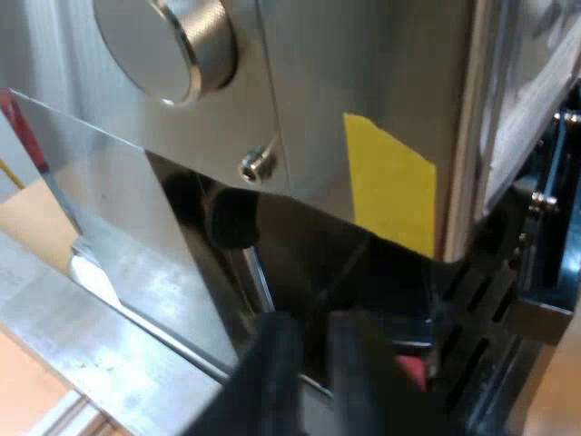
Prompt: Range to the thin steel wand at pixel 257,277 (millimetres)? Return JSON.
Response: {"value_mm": 279}

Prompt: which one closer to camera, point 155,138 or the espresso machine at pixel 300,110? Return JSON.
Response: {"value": "espresso machine at pixel 300,110"}

